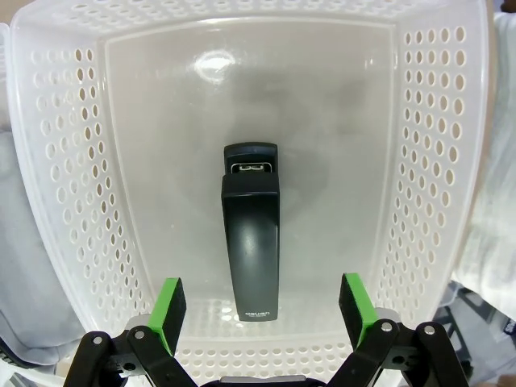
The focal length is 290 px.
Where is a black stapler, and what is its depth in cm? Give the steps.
Location: (251, 234)
Endpoints: (225, 231), (279, 231)
Apparent span = 279 - 225 = 54 px
Real span ≈ 2.7 cm
Depth = focal length * real span / apparent span = 290 * 2.7 / 54 = 14.5 cm
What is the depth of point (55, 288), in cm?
20.4
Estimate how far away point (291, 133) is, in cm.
17.5
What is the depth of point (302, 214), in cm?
19.8
